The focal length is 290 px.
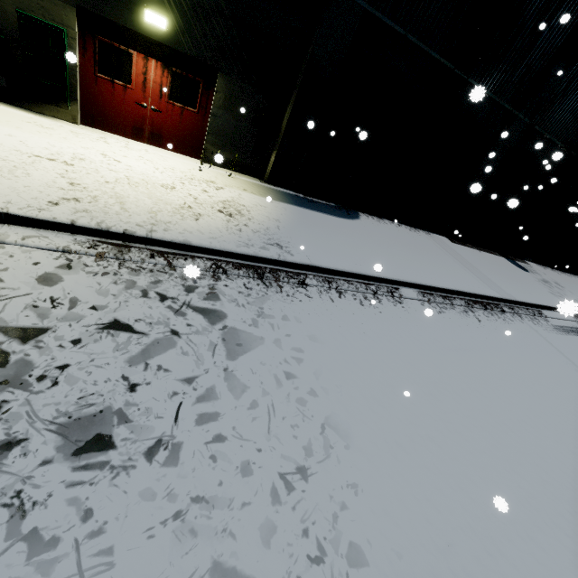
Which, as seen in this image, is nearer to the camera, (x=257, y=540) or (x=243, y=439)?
(x=257, y=540)

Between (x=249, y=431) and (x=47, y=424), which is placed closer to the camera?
(x=47, y=424)

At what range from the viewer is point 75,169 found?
5582mm

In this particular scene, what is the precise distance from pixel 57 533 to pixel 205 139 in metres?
8.68

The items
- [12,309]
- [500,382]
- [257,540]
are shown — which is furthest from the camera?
[500,382]

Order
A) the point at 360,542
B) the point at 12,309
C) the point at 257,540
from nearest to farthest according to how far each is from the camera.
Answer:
the point at 257,540 < the point at 360,542 < the point at 12,309

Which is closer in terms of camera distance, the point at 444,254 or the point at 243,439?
the point at 243,439

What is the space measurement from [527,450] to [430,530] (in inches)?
112

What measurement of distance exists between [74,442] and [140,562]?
1105 mm

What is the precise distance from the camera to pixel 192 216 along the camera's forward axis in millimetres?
5902

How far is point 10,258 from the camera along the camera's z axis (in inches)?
148

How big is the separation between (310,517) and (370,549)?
65cm

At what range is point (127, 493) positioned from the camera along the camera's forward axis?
7.91 feet

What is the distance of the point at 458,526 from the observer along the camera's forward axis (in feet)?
10.7

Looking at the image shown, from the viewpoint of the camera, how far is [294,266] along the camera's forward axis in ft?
20.1

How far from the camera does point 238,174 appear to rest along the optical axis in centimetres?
903

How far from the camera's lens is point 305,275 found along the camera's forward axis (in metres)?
6.18

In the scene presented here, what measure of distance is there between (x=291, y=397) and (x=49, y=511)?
7.94ft

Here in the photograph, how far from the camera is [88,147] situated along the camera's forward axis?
6520 mm

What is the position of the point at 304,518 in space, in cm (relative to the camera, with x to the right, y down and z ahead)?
(15, 219, 275)

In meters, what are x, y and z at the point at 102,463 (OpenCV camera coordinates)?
(-1.62, 1.51, 2.50)

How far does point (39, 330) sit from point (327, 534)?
365 centimetres

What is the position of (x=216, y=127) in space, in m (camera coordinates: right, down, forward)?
(-2.05, -4.55, 8.16)
